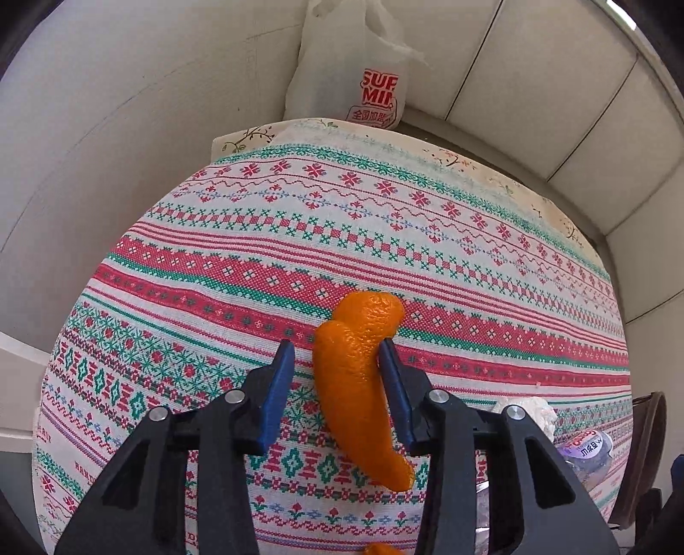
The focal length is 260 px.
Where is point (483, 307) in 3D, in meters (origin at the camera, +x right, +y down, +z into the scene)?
(0.099, 0.017, 0.159)

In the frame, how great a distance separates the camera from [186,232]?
161 millimetres

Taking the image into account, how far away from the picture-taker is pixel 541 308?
0.169m

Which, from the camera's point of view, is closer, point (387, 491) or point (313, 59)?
point (387, 491)

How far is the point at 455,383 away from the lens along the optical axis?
13.5cm

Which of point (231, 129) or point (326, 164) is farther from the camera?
point (231, 129)

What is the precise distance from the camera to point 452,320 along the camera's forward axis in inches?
6.01

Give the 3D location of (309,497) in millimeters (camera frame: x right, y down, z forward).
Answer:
(-14, 107, 98)

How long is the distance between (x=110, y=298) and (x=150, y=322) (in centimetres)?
4.1

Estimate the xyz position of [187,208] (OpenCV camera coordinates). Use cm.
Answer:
(-11.5, -5.7, 17.3)

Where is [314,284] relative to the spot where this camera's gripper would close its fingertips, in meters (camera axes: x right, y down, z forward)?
(-0.012, -0.034, 0.019)

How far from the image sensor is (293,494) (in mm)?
97

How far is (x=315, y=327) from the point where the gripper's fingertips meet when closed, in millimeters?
18

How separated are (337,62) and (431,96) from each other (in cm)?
32.1

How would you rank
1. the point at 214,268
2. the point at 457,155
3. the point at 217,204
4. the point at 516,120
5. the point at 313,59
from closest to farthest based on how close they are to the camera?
1. the point at 214,268
2. the point at 217,204
3. the point at 457,155
4. the point at 313,59
5. the point at 516,120

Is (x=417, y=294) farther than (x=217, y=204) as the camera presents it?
No

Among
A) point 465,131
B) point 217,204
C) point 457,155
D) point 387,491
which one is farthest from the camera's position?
point 465,131

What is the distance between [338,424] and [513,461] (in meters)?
0.074

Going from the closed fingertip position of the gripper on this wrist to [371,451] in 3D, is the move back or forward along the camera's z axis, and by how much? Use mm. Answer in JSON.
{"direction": "back", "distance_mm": 36}

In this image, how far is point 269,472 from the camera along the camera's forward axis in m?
0.101

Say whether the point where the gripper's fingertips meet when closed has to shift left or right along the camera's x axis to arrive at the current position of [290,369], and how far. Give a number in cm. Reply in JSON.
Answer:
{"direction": "left", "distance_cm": 1.9}

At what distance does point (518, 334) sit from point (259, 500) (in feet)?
0.637

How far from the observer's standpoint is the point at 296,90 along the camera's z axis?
45.2 cm

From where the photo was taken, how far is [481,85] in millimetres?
464

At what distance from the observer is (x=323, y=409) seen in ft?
0.360

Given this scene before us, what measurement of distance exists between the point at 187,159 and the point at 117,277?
10.74 inches

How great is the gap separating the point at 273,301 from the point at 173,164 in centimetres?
31.1
